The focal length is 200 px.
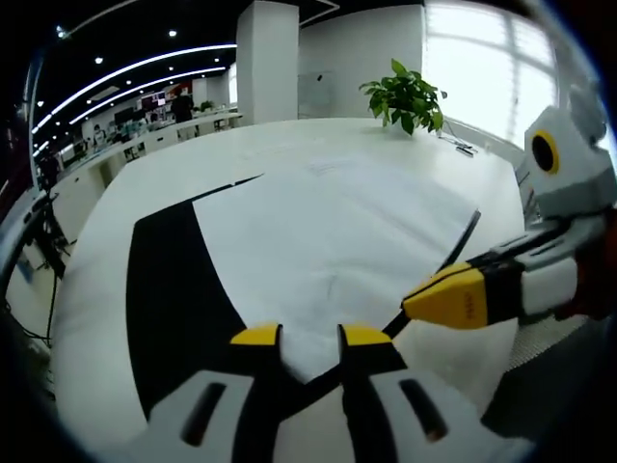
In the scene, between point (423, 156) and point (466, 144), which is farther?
point (466, 144)

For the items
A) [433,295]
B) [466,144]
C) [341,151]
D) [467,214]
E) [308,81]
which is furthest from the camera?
[308,81]

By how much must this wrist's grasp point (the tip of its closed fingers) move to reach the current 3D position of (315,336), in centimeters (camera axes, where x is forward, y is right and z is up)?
(1.0, 0.0, -1.3)

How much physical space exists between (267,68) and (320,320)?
3.020 m

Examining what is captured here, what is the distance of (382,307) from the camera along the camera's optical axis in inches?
5.52

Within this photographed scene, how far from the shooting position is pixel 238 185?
1.026ft

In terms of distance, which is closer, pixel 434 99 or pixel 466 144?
pixel 434 99

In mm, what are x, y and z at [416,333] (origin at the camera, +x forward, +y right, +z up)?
(125, 81, -78)

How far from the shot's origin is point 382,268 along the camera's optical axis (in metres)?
0.169

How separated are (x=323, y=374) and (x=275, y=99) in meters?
3.063

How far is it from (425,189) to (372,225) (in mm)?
160

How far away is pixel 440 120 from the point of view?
71.6 centimetres

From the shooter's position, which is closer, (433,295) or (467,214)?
(433,295)

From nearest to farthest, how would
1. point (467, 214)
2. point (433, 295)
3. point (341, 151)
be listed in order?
point (433, 295)
point (467, 214)
point (341, 151)

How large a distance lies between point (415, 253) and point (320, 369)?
0.139m

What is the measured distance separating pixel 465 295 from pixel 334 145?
0.545 meters

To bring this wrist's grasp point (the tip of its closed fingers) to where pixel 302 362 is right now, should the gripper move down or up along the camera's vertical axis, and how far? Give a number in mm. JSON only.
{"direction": "down", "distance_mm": 25}

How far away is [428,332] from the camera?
0.408 ft

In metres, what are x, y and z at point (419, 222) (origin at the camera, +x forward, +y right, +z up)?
(0.220, 0.131, 0.011)

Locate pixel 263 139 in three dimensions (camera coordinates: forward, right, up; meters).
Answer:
(0.612, -0.156, 0.305)

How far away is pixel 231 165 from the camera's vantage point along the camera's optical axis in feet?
1.336

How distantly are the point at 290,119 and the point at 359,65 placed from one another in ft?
4.523

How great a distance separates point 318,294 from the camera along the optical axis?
6.02 inches

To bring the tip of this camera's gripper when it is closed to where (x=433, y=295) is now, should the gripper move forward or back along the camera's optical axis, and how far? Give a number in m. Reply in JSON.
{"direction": "back", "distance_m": 0.031}

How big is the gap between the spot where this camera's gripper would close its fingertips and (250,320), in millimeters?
52

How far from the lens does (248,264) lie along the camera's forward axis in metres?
0.179

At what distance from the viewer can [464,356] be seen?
0.332ft
